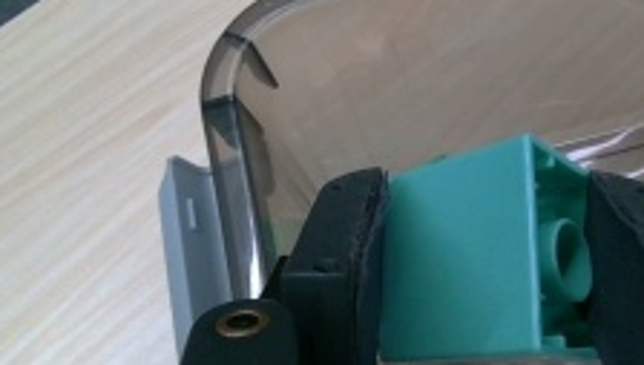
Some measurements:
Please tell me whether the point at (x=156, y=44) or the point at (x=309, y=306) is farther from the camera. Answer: point at (x=156, y=44)
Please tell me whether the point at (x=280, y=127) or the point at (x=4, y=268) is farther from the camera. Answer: point at (x=4, y=268)
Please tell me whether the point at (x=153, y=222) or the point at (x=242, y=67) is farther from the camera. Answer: point at (x=153, y=222)
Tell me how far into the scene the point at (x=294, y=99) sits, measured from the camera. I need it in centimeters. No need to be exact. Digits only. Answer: 22
